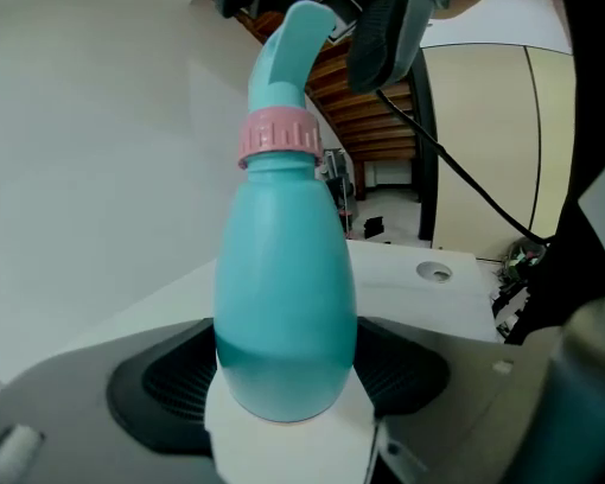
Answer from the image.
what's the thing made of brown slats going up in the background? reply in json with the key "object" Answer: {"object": "wooden staircase"}
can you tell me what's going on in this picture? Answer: a teal bottle with a pink ring around its neck is held between dark gripper fingers above a white surface, with wooden stairs and pale doors or panels in the background.
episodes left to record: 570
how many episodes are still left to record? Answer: 570 episodes
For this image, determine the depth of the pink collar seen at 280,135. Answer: 5.3 centimeters
